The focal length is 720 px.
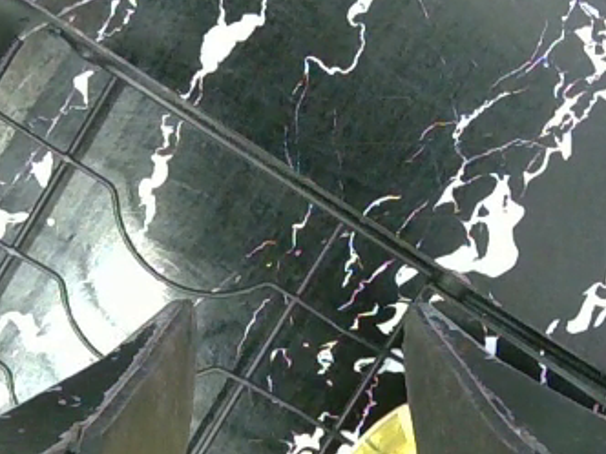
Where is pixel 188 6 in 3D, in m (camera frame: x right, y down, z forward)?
(-0.041, -0.079, 0.257)

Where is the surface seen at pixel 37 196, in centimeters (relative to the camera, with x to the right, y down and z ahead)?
(-9.6, -1.1, 25.8)

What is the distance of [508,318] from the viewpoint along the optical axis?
0.282 m

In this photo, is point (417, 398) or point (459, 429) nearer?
point (459, 429)

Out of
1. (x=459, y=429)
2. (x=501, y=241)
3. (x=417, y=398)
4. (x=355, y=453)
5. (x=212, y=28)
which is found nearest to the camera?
(x=459, y=429)

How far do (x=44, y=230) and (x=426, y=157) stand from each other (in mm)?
144

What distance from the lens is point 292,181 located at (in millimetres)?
266

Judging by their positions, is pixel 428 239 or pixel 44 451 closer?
pixel 44 451

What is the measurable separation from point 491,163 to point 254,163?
0.091 m

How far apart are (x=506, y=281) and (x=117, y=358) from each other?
0.664 ft

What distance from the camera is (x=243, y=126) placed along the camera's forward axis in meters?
0.263

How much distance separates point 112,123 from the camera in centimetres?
25.8

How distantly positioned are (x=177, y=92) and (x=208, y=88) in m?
0.011

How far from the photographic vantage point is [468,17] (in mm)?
268

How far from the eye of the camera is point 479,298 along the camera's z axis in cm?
28.0

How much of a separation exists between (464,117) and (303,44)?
0.067m

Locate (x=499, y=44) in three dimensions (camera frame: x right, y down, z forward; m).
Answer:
(0.075, -0.069, 0.270)

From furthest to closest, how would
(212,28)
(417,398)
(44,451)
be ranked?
(212,28), (417,398), (44,451)

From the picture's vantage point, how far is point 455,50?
0.882ft

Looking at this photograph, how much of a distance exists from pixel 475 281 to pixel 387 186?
0.168 ft

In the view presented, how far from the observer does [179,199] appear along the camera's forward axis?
10.37 inches

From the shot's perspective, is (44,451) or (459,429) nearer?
(44,451)

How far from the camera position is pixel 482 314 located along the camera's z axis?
0.281 meters
